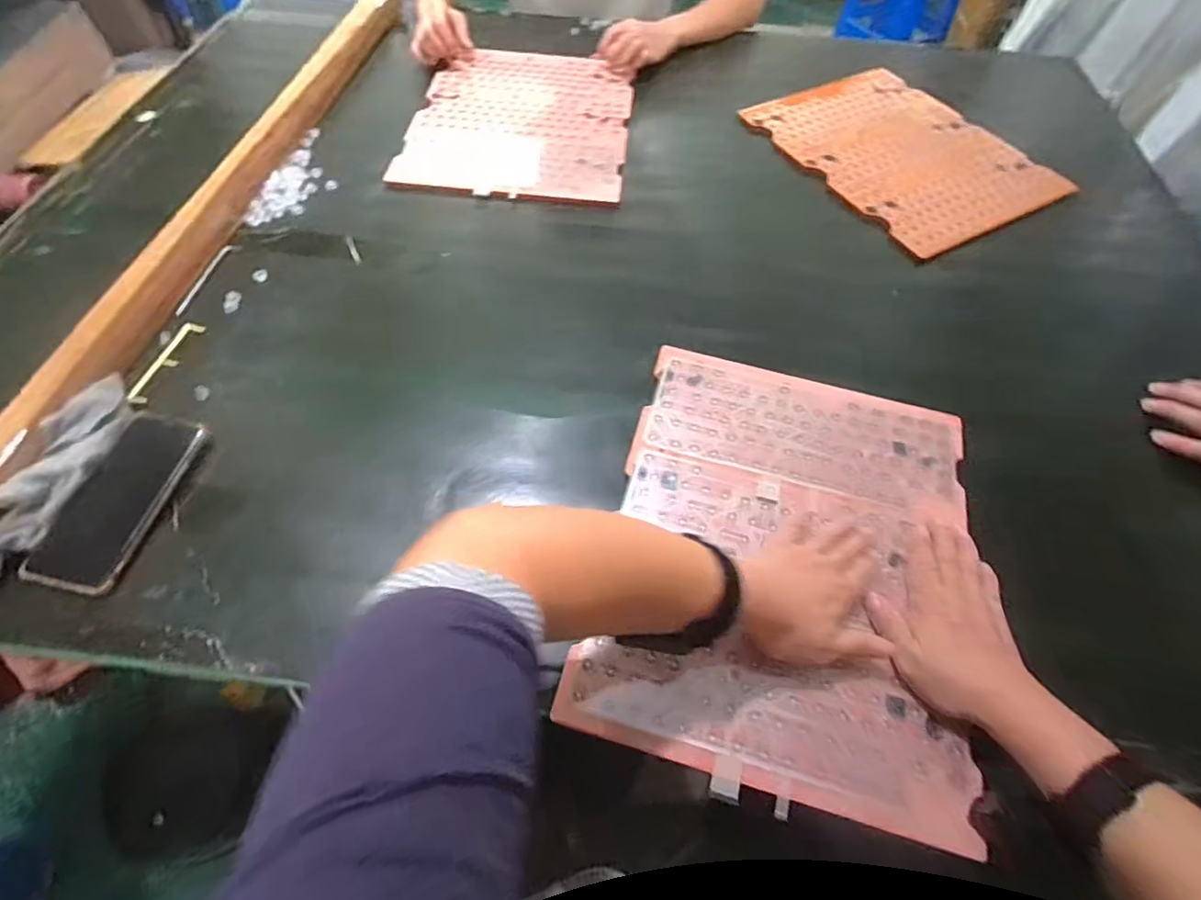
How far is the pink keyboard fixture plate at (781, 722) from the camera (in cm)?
48.5
